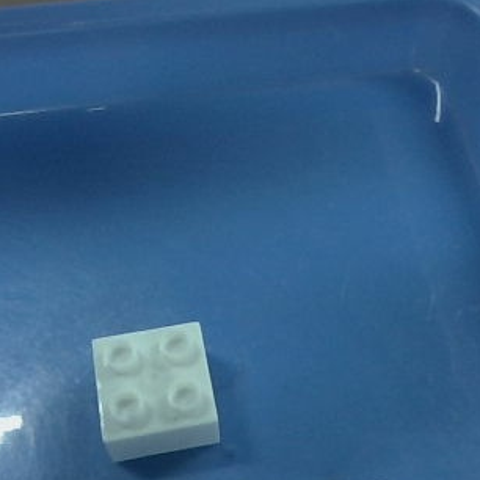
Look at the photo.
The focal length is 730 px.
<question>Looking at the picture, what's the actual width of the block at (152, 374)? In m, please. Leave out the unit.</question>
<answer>0.032</answer>
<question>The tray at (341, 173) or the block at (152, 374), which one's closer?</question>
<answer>block</answer>
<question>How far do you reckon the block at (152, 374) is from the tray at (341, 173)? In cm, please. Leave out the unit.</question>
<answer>10.8</answer>
